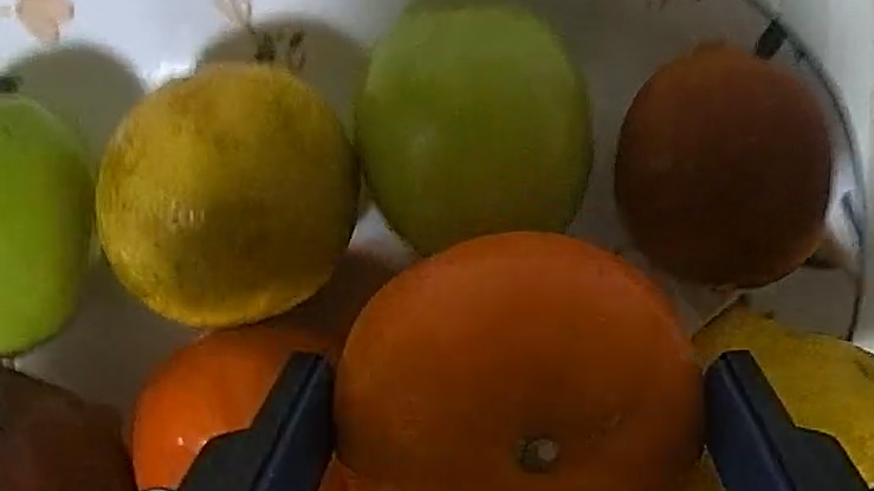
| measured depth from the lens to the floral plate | 16 cm |
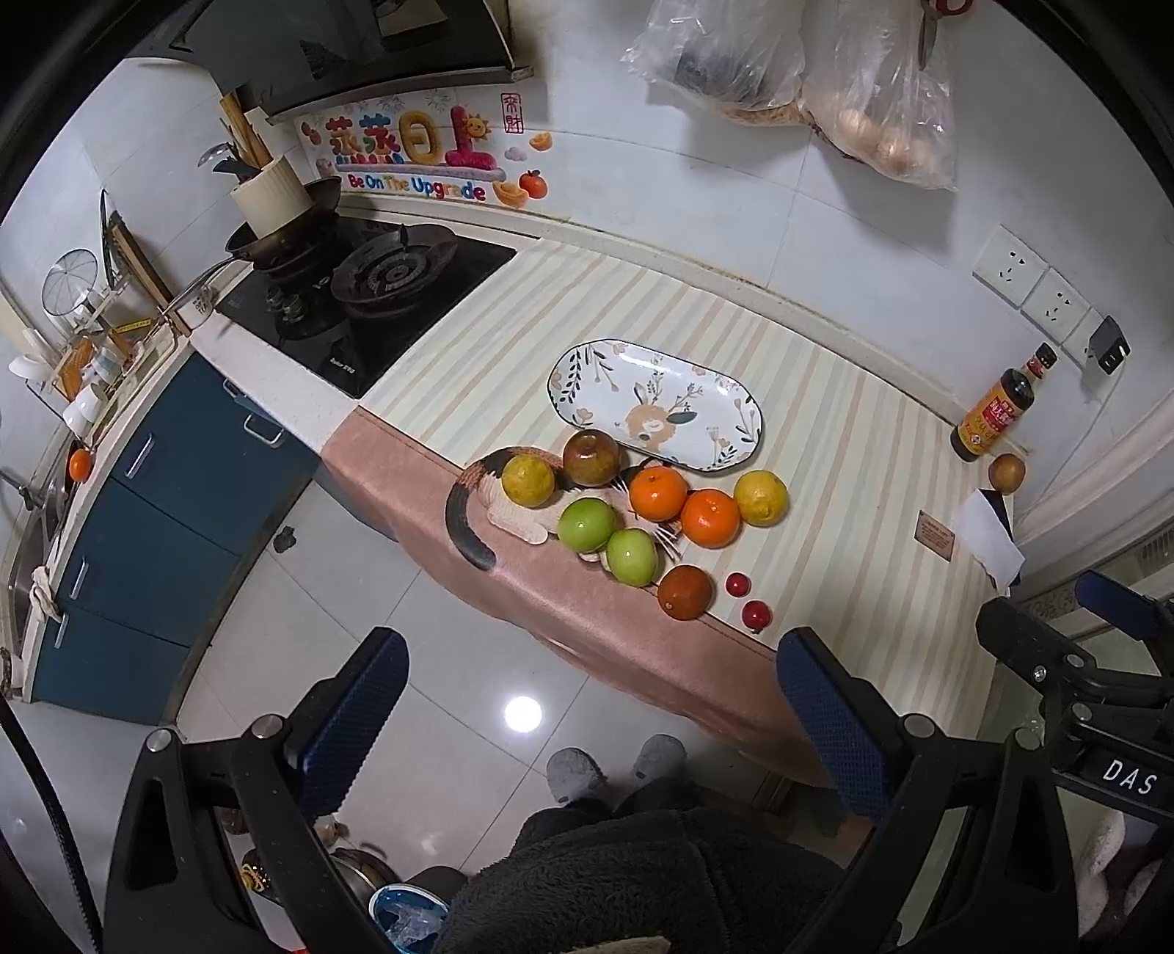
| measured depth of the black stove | 67 cm |
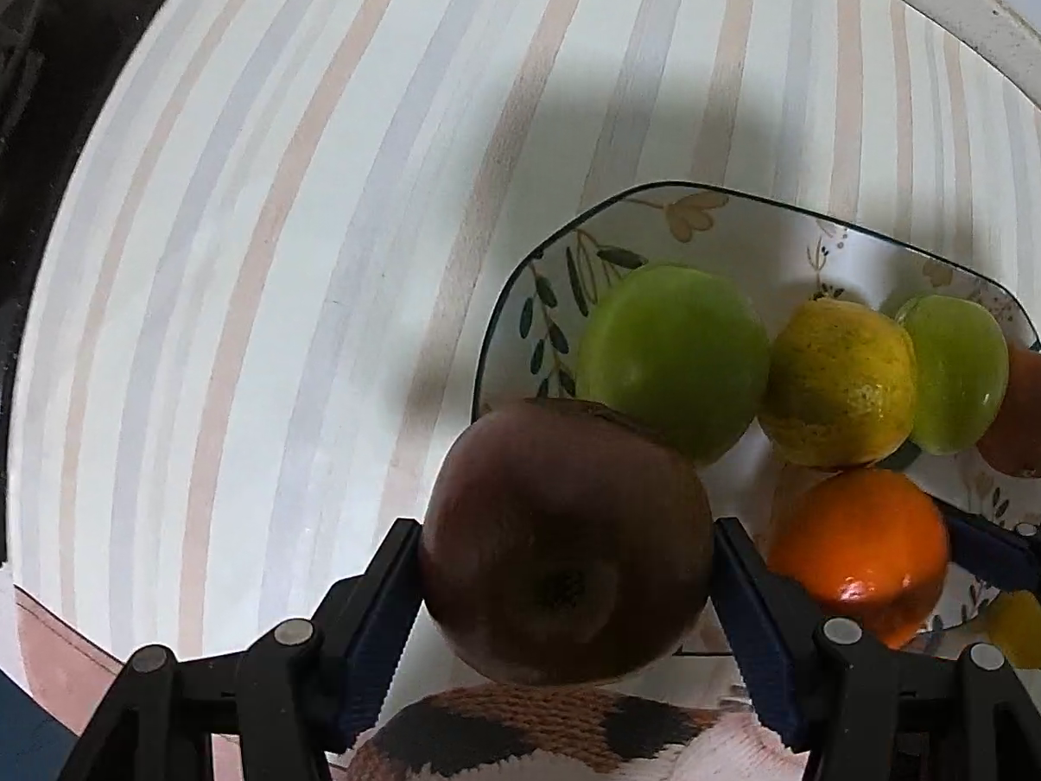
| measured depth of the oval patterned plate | 18 cm |
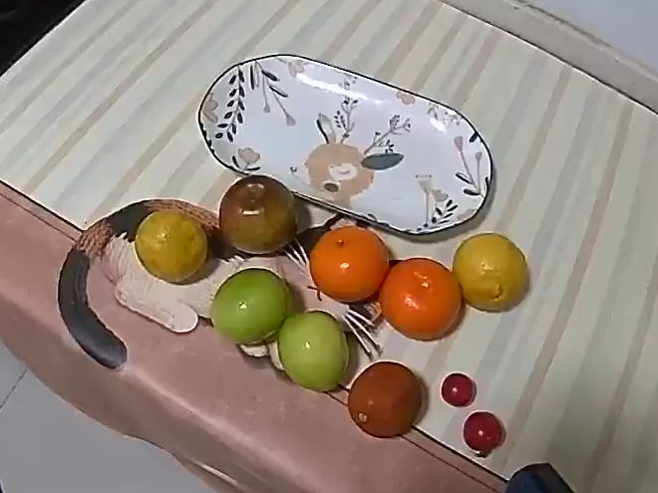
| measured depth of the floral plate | 56 cm |
